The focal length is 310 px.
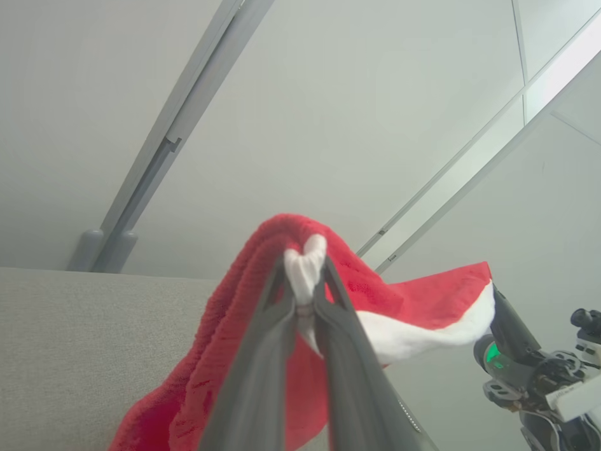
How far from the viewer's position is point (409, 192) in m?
1.193

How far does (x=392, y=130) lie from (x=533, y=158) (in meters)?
0.596

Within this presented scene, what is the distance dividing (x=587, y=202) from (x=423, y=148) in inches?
22.51

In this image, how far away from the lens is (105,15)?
0.417 metres

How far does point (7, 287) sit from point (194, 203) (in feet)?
1.446

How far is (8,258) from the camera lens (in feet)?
2.000

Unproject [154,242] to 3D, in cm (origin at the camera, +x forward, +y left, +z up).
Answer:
(78.7, 36.0, -4.3)

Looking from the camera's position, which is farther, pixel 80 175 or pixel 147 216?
pixel 147 216

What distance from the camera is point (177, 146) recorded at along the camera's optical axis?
24.89 inches

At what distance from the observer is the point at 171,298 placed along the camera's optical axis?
0.490 meters

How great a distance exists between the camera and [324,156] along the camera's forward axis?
84.0 cm

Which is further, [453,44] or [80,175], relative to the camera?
[453,44]

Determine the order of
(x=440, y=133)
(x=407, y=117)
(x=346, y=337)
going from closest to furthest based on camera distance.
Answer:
(x=346, y=337)
(x=407, y=117)
(x=440, y=133)

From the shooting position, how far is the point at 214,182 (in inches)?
29.12

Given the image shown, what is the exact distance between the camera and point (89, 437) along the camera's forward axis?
28.5cm

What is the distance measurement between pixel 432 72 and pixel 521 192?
1.964 feet

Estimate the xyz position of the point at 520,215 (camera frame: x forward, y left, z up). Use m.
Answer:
(1.078, -0.774, 0.033)

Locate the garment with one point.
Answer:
(418, 310)
